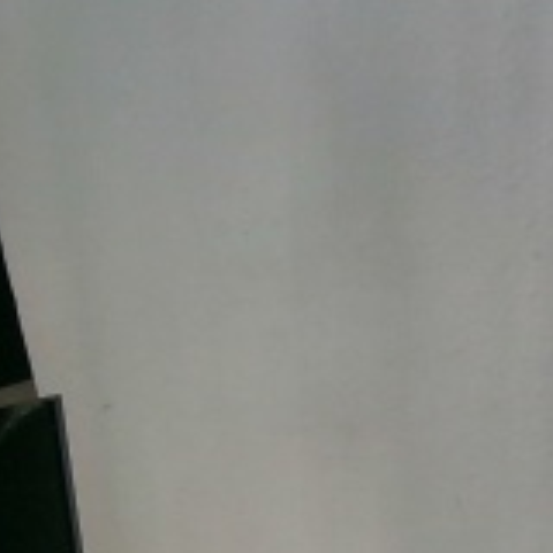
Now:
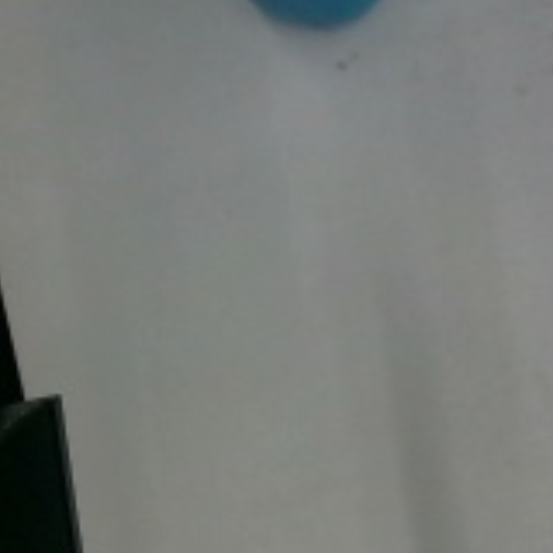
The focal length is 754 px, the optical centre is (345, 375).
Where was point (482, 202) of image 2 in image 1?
out of view
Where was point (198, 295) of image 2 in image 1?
[195, 0]
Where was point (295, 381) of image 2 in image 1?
[307, 130]
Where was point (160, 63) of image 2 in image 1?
out of view
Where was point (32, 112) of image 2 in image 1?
out of view
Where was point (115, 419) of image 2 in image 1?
[84, 150]
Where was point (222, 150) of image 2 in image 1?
out of view
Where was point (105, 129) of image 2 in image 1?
out of view
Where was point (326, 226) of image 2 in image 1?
out of view
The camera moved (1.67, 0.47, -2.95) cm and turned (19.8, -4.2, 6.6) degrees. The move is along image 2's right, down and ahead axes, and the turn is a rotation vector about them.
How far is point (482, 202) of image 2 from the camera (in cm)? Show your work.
In image 1: out of view, so can't triangulate
Depth ≈ 22.3 cm
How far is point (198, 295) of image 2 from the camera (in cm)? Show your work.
In image 1: (195, 0)
Lens distortion: small
Without the rotation = (195, 0) rotated by (-19.8, 4.2, -6.6) degrees = (240, 303)
Shift in x = 240 − 198 = 42 px
Pixels from centre = 240 − 345 = -105 px
Depth = (focal length × move right − pixels from centre × move ahead) ÷ shift = (754 × 1.67 − (-105) × (-2.95)) ÷ 42 = (1259.18 − 309.75) ÷ 42 = 949.43 ÷ 42 = 22.6 cm
